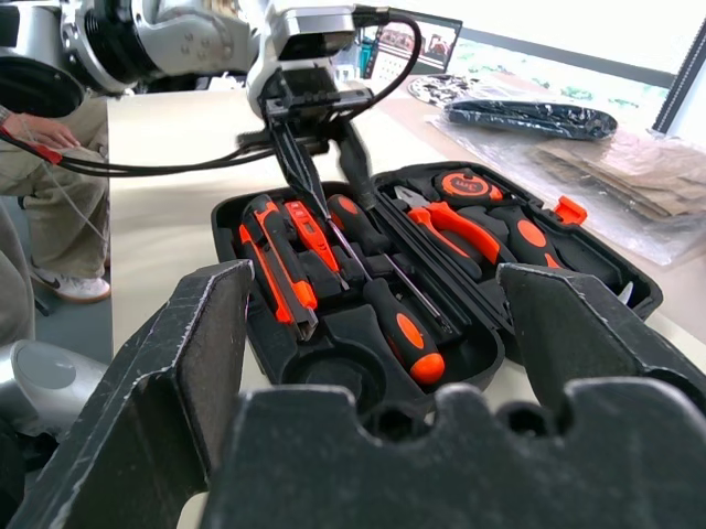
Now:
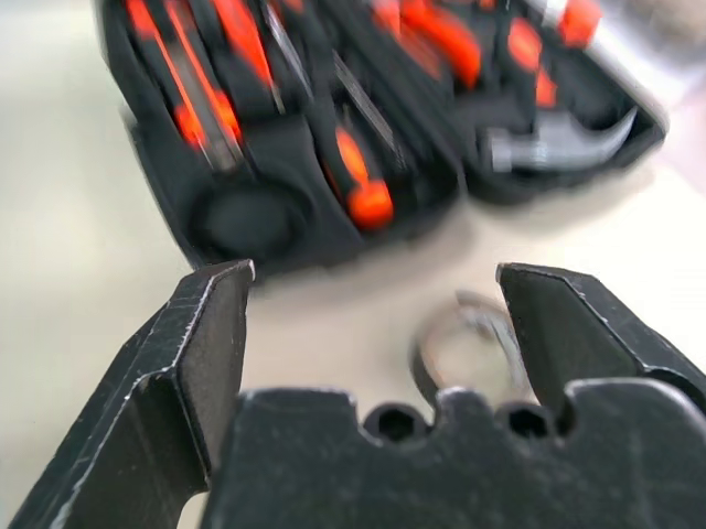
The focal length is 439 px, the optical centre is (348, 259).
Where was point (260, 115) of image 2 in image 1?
[333, 297]
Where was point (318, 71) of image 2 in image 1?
[373, 262]
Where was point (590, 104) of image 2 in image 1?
[594, 276]
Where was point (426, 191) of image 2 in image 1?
[470, 353]
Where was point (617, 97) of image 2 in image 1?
[615, 267]
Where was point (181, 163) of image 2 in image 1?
[276, 337]
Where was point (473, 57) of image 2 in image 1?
[493, 244]
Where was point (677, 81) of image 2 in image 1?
[665, 252]
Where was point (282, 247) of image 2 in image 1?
[361, 403]
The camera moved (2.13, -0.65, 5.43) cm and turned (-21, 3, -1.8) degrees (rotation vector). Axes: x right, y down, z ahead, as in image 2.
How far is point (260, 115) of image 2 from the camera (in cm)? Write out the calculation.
Match in image 1: (333, 297)
Lens distortion: small
Corrected for the turn = (333, 297) rotated by (21, -3, 1.8) degrees = (310, 132)
Shift in x = 310 − 260 = 50 px
Pixels from centre = 310 − 348 = -38 px
Depth = (focal length × move right − pixels from centre × move ahead) / shift = (439 × 2.13 − (-38) × 5.43) / 50 = (935.07 − (-206.34)) / 50 = 1141.41 / 50 = 22.8 cm
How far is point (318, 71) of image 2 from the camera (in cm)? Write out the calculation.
Match in image 1: (373, 262)
Lens distortion: small
Corrected for the turn = (373, 262) rotated by (21, -3, 1.8) degrees = (353, 95)
Shift in x = 353 − 318 = 35 px
Pixels from centre = 353 − 348 = 5 px
Depth = (focal length × move right − pixels from centre × move ahead) / shift = (439 × 2.13 − 5 × 5.43) / 35 = (935.07 − 27.15) / 35 = 907.92 / 35 = 25.9 cm
